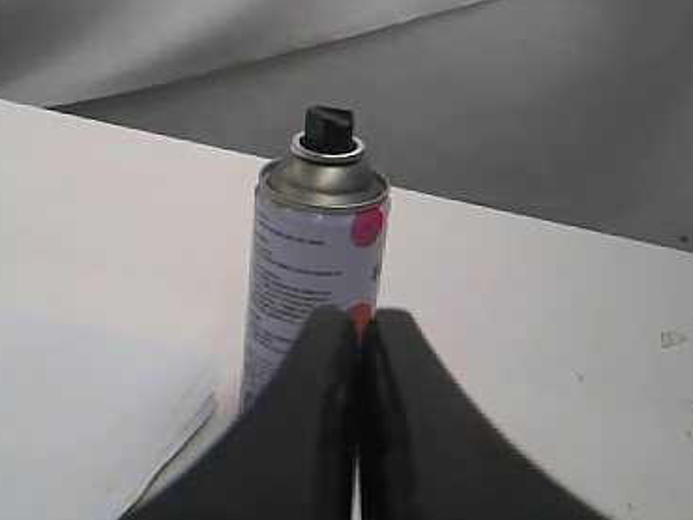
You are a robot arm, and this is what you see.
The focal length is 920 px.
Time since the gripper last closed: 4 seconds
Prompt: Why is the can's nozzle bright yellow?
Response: It isn't; the nozzle is black.

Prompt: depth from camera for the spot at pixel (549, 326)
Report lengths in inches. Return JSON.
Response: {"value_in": 22.5}

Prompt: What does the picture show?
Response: A spray can with a black nozzle stands on a white surface in front of dark gripper fingers, with a flat white object to the left and grey material behind.

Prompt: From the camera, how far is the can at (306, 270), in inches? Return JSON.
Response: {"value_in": 15.5}

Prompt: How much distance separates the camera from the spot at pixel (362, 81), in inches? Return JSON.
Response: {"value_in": 39.4}

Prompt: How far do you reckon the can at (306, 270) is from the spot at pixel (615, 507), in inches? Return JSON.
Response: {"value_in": 7.1}

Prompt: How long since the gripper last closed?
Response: 4 seconds

